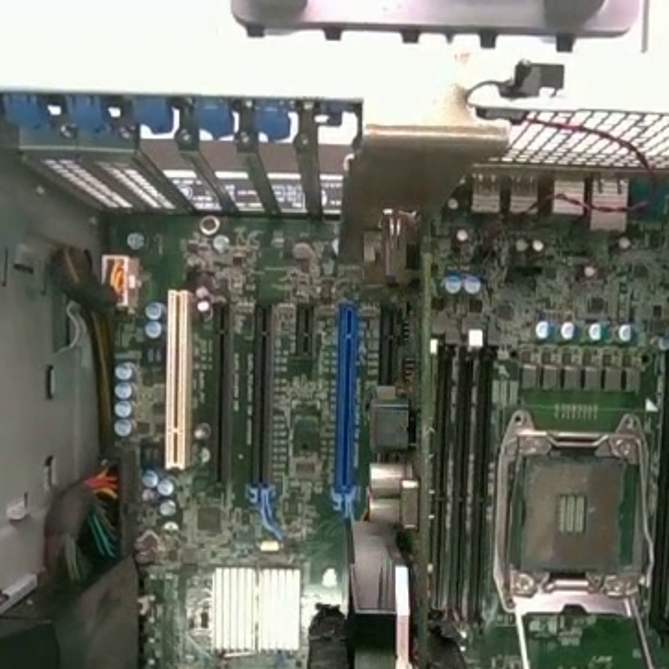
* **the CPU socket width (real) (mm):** 78
